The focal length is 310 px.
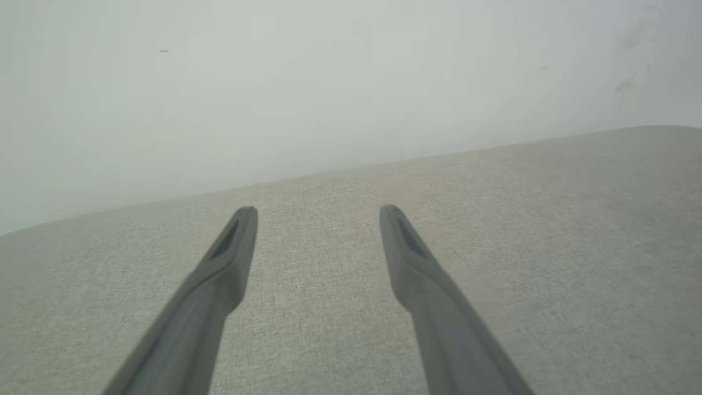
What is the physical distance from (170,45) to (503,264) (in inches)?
20.12

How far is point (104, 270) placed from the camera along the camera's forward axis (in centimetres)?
25.9

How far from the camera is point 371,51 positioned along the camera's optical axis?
19.88 inches

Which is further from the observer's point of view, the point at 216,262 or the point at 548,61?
the point at 548,61

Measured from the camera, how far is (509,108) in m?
0.62

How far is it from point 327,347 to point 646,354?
0.604 ft

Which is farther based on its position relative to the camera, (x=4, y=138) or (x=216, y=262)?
(x=4, y=138)

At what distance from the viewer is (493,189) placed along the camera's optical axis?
335 millimetres

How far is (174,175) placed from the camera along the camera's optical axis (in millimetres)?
528

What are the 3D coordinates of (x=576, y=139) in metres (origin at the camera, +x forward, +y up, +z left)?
(0.457, 0.083, -0.325)

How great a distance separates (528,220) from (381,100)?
0.34 metres

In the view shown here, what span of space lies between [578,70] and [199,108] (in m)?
0.70

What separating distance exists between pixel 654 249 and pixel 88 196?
0.76 meters

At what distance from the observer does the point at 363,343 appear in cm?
19.1

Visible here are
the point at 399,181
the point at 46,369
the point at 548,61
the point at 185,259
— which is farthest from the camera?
the point at 548,61

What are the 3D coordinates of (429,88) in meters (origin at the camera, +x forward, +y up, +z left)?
(0.559, 0.196, -0.139)

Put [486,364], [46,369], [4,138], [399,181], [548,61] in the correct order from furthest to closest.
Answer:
[548,61], [4,138], [399,181], [46,369], [486,364]

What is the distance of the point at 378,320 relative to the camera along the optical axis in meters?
0.20

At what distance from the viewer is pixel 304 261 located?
0.831 ft

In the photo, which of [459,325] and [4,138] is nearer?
[459,325]

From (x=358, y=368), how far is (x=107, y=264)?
0.813 ft

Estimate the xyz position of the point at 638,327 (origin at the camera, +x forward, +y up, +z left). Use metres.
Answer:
(0.192, -0.080, -0.176)

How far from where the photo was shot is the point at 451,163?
400 millimetres
